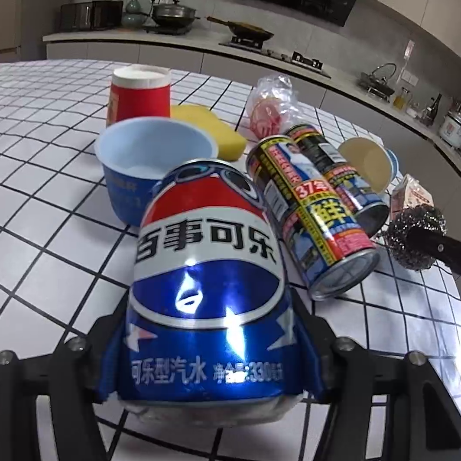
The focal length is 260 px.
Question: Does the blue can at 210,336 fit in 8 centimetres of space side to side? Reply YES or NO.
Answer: YES.

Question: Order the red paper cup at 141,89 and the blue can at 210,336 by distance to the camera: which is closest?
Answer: The blue can.

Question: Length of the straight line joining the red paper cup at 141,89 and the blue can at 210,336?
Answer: Approx. 19.8 centimetres.

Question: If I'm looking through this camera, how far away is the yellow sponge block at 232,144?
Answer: Approx. 24.2 centimetres.

